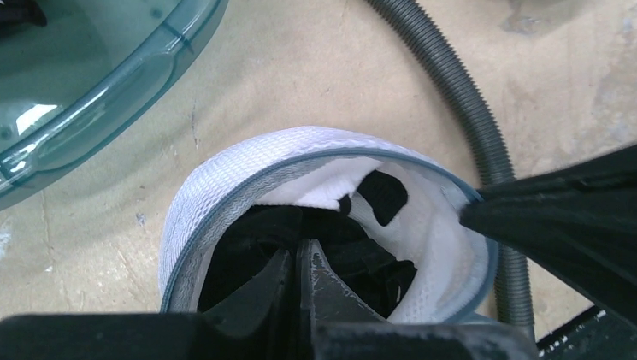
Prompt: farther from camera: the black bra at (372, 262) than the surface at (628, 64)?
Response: no

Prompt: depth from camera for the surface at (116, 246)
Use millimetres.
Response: 246

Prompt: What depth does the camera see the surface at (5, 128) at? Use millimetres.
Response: 239

